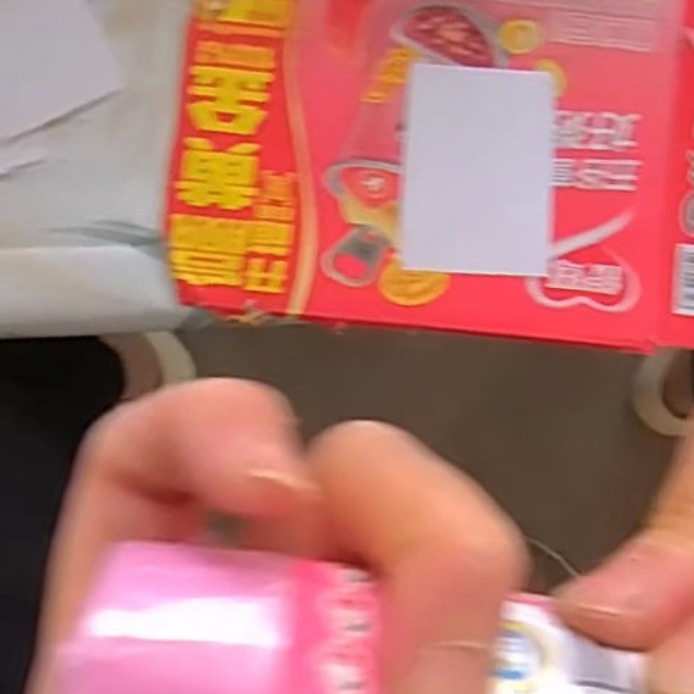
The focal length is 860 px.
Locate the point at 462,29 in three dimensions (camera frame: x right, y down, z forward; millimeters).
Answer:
(63, -175, 456)

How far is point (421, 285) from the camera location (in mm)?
459

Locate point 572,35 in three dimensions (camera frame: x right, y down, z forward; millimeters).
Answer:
(124, -172, 451)

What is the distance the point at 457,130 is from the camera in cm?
45.5

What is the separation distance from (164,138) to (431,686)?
1.363ft

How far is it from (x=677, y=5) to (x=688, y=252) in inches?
5.42

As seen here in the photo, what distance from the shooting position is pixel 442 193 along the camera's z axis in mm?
458

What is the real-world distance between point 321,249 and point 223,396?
34.0cm

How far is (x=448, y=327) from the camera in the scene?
45.8 centimetres

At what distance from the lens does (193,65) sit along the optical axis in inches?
18.43

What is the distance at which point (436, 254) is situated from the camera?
46.1 cm

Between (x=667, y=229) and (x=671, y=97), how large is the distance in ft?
0.24

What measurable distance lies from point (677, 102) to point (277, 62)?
0.723 ft

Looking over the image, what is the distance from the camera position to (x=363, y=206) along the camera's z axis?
0.46 meters

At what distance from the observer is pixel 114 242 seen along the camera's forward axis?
1.563 feet

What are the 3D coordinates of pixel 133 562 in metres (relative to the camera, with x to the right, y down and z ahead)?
(-0.027, 0.028, 0.118)

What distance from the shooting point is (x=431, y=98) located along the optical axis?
0.46 m

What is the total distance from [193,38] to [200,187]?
82 mm
